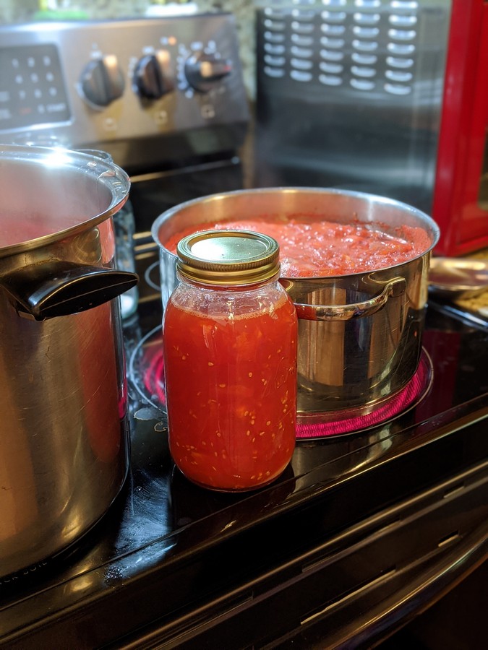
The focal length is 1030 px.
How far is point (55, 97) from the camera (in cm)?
111.2
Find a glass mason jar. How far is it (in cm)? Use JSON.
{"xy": [230, 362], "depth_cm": 72.3}
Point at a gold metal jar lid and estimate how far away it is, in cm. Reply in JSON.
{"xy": [228, 257], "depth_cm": 72.3}
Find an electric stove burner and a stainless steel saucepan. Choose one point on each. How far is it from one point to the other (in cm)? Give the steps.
Electric stove burner: pixel (306, 422), depth: about 84.2 cm
Stainless steel saucepan: pixel (335, 307), depth: about 78.5 cm
Offset in the image plane: about 9.6 cm
Depth offset = 84.2 - 78.5 = 5.7 cm
Distance = sqrt(offset in the image plane^2 + depth offset^2) = sqrt(9.6^2 + 5.7^2) = 11.2 cm
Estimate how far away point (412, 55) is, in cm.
112.5
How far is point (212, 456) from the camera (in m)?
0.76
